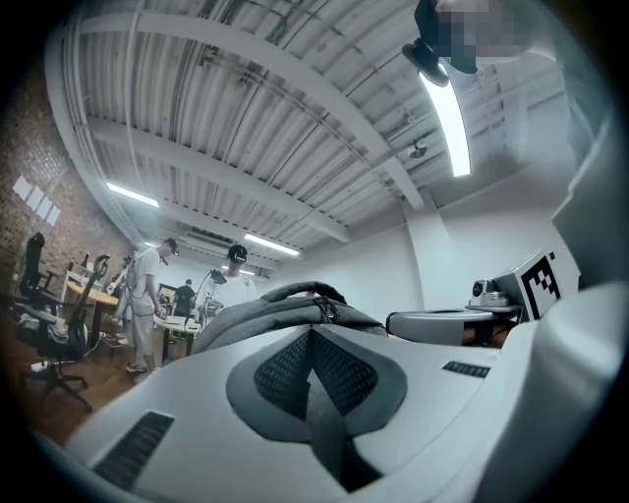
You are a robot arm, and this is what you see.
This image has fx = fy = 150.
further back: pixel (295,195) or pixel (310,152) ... pixel (295,195)
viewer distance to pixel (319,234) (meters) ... 3.7
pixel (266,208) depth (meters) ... 2.8
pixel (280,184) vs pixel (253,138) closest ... pixel (253,138)
